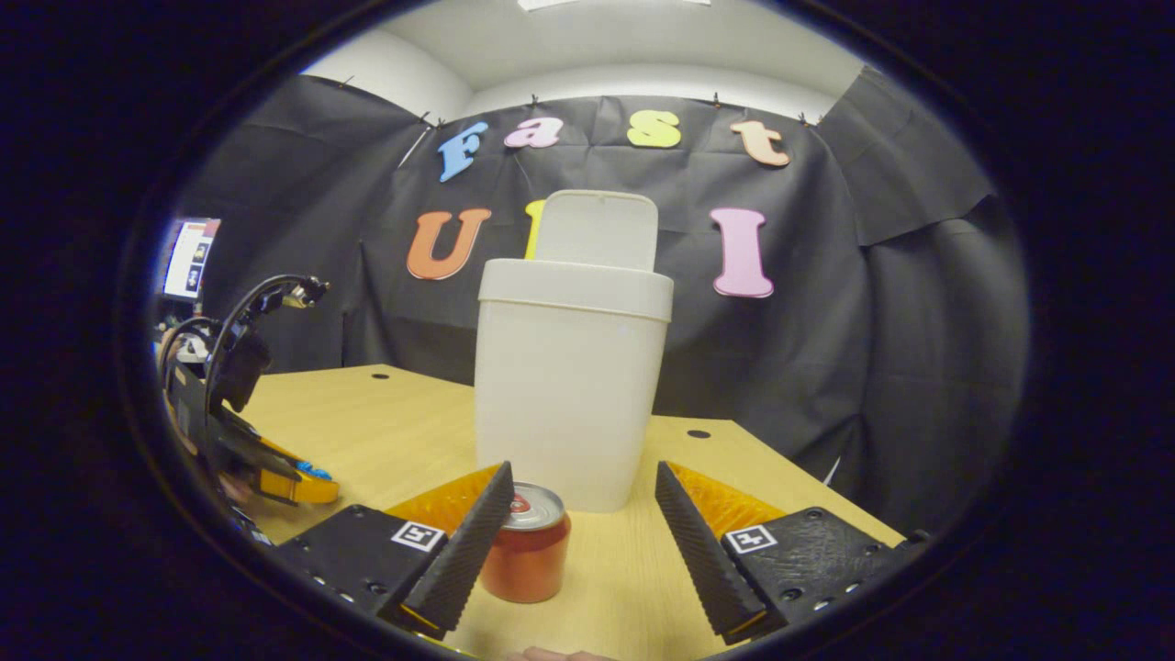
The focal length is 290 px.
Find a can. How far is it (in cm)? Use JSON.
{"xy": [516, 549], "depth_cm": 11.9}
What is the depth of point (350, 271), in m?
0.859
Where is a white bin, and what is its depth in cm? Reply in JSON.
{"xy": [573, 322], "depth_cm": 26.8}
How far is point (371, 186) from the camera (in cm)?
81.3
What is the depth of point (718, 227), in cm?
72.6
